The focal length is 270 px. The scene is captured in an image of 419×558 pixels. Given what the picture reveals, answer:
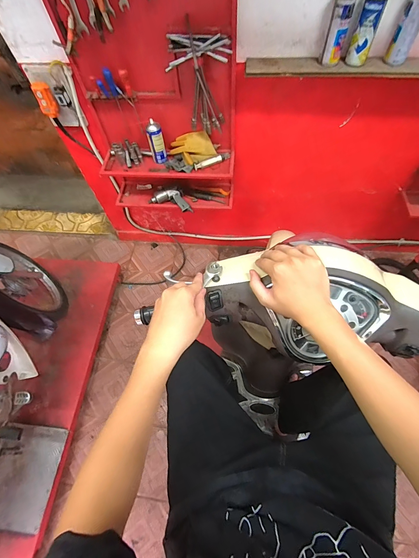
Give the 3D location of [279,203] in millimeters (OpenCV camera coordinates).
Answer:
(393, -421, 1538)

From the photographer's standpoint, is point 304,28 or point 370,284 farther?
point 304,28

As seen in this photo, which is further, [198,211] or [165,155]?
[198,211]

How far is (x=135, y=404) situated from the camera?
34.4 centimetres

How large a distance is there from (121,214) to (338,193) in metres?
1.24

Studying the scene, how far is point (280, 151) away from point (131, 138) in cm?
67.5

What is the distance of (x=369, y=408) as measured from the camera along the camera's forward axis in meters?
0.35

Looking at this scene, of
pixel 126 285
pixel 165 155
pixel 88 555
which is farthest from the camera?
pixel 126 285

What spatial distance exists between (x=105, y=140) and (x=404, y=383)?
139.4cm

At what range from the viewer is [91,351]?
1.52 meters

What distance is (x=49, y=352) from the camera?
145.7cm

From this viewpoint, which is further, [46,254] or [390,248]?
[46,254]

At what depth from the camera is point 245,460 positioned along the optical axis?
514 millimetres

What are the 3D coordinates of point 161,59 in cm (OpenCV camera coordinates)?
(-15.9, -73.4, 94.9)

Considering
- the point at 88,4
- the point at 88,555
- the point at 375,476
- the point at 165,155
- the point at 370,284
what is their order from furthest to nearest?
1. the point at 165,155
2. the point at 88,4
3. the point at 375,476
4. the point at 370,284
5. the point at 88,555

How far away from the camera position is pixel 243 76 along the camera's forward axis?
98.1 cm

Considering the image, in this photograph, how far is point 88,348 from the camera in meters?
1.52

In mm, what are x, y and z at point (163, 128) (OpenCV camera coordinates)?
(-199, -649, 1213)

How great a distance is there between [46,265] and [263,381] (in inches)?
55.81

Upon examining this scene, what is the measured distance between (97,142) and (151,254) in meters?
0.77

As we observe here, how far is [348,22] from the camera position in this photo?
82.5cm

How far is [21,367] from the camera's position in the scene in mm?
1254

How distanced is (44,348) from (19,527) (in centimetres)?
77.6
